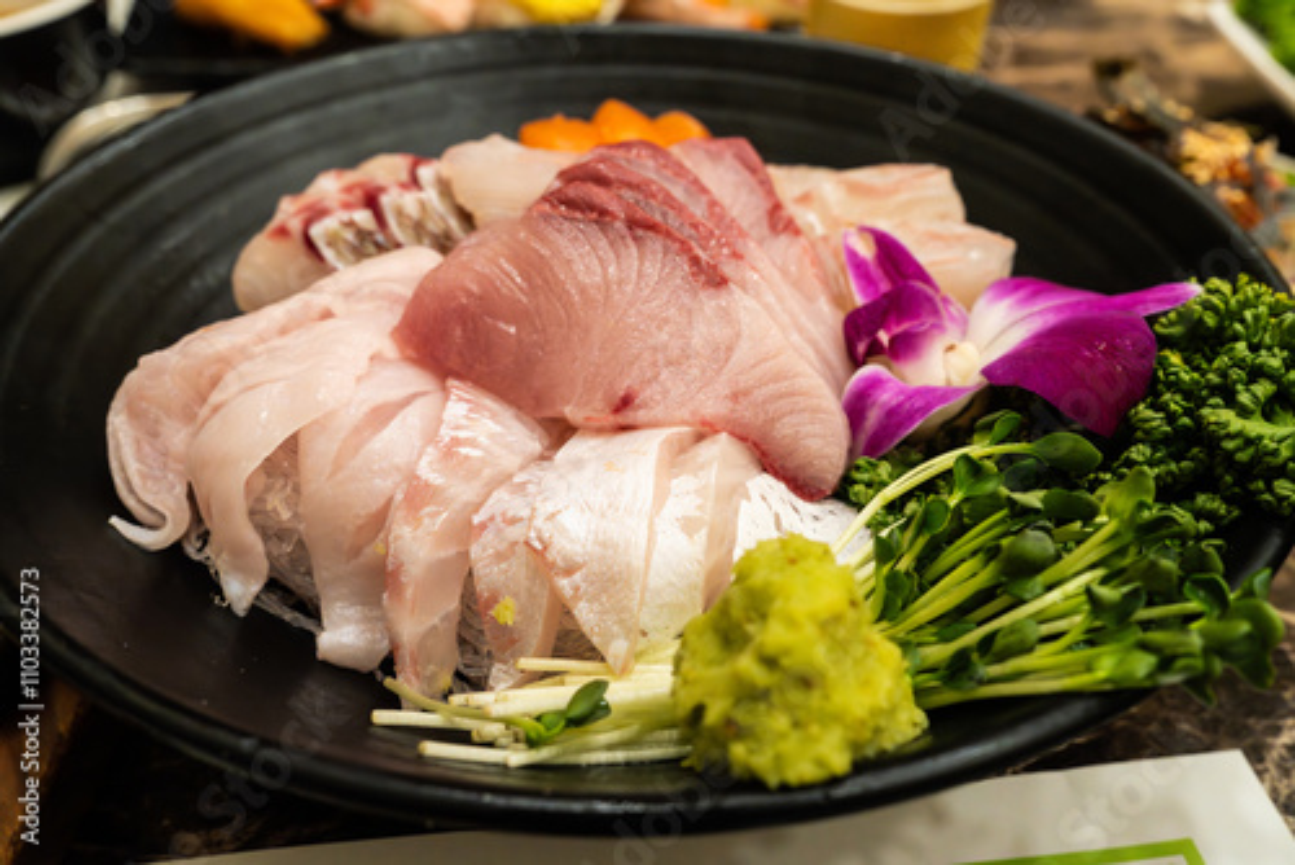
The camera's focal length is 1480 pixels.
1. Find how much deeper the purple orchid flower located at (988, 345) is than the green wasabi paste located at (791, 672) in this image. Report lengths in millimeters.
71 millimetres
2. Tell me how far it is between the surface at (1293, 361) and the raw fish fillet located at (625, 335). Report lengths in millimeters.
109 millimetres
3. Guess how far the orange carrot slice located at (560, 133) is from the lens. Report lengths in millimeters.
318 millimetres
